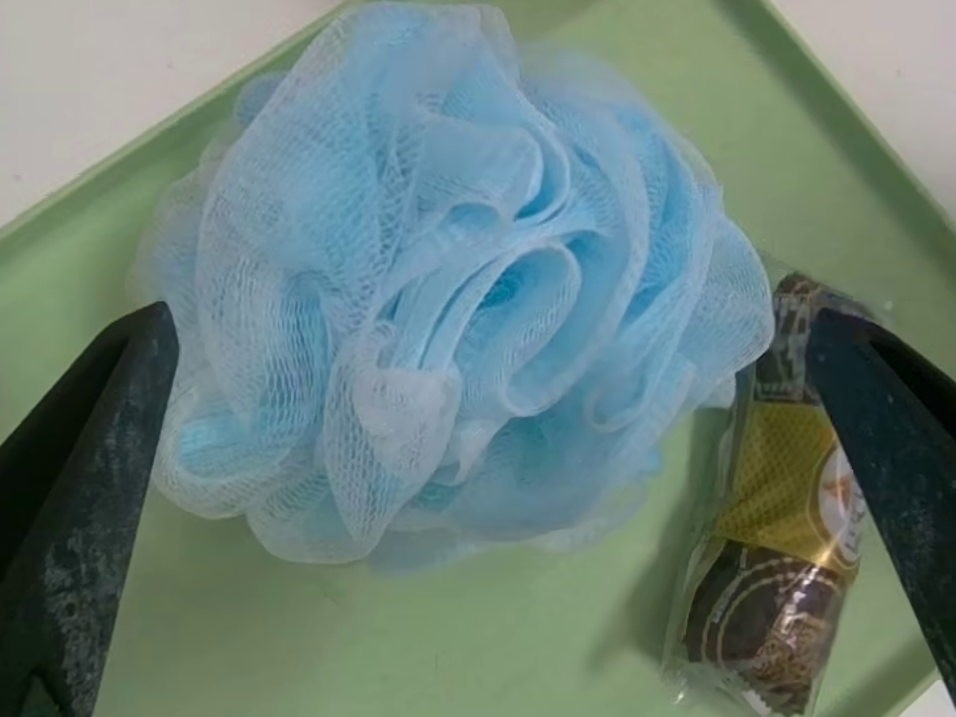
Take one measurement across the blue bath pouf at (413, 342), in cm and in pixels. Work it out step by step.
Actual span ≈ 12.6 cm
Opposite edges: (264, 548), (611, 71)
Span in pixels = √((611 − 264)² + (548 − 71)²) = 590 px
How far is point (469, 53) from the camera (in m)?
0.164
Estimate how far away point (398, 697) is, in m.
0.242
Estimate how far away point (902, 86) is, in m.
0.284
